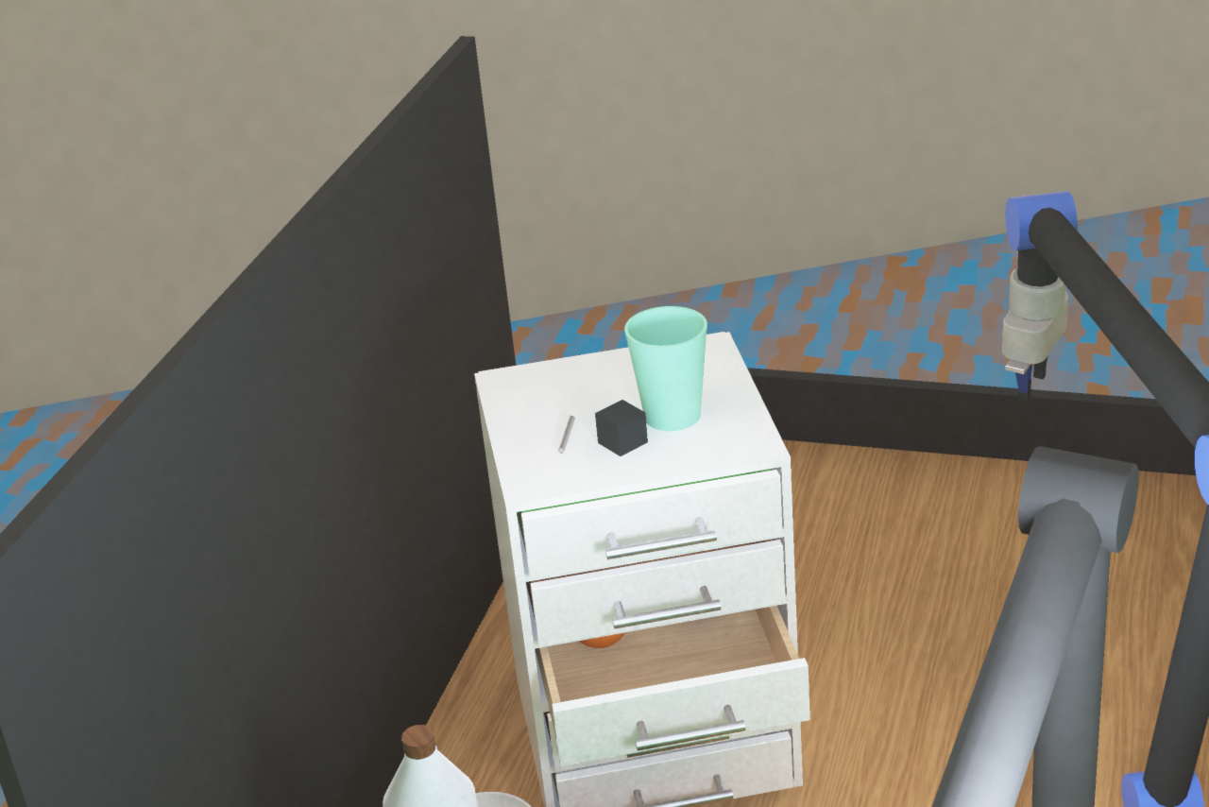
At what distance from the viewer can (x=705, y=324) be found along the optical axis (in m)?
1.887

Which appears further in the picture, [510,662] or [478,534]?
[478,534]

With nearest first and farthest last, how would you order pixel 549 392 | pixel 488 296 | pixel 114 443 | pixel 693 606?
pixel 114 443 < pixel 693 606 < pixel 549 392 < pixel 488 296

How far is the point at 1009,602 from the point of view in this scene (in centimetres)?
137.4

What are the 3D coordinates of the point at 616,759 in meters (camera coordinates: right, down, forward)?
(0.013, 0.378, 2.008)

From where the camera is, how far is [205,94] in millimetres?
4438

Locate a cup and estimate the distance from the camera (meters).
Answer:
(669, 364), 1.868 meters

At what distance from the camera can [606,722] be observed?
6.123 ft

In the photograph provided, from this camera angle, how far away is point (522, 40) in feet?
14.890

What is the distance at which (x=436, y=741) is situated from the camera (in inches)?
86.78

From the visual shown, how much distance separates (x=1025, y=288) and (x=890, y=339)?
2.628 meters

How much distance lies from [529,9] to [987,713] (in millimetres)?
3427

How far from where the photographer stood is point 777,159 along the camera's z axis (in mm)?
4847

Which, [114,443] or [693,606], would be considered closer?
[114,443]

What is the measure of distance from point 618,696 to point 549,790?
0.742 feet

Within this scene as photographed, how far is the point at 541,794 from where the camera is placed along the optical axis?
2.114 metres

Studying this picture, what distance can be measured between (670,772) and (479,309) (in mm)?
817

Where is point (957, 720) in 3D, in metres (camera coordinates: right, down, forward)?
(0.404, 0.363, 2.160)
